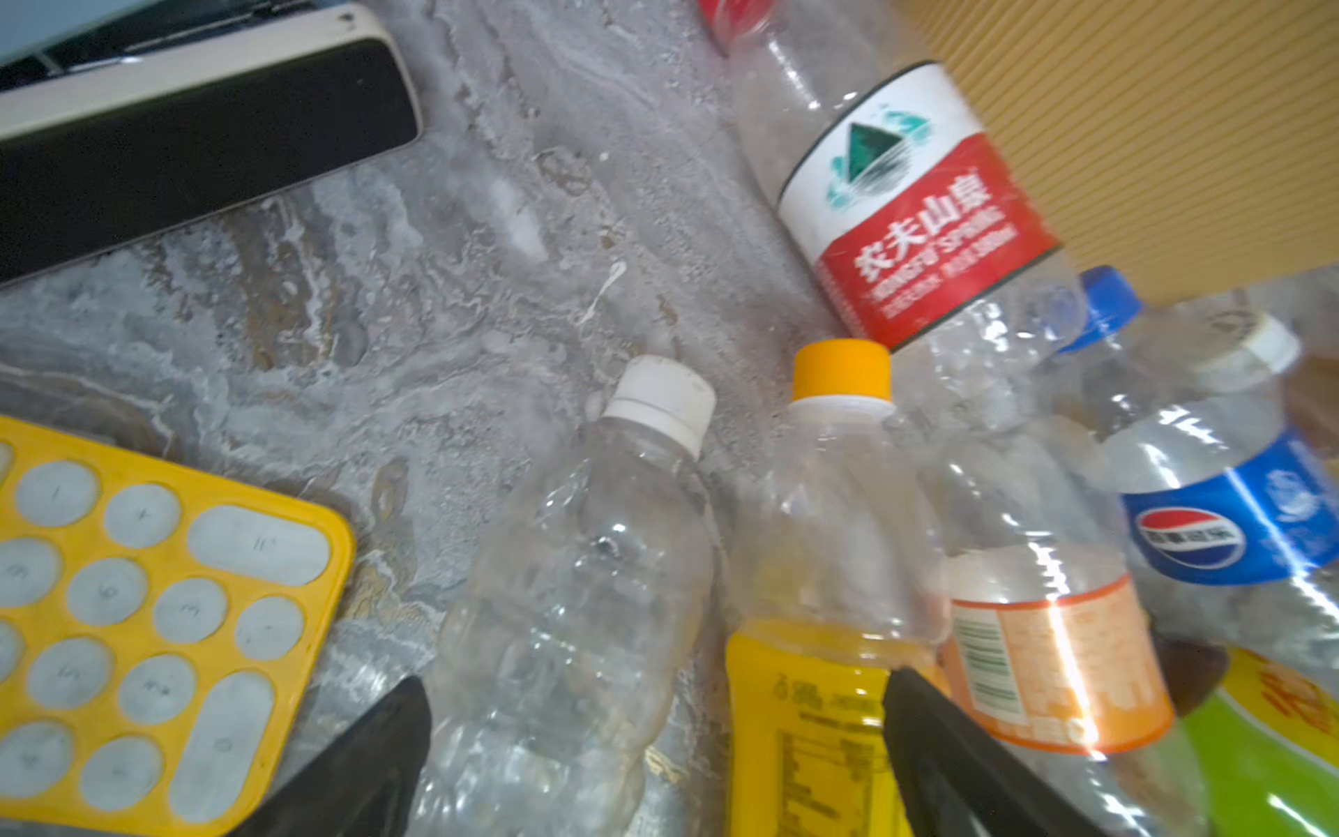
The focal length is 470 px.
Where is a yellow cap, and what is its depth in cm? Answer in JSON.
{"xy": [839, 367], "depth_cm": 14.6}
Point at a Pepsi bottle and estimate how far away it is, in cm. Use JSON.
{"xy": [1178, 428], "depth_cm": 16.8}
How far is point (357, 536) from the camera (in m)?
0.150
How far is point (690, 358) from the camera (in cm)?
18.1
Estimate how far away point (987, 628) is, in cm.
14.5
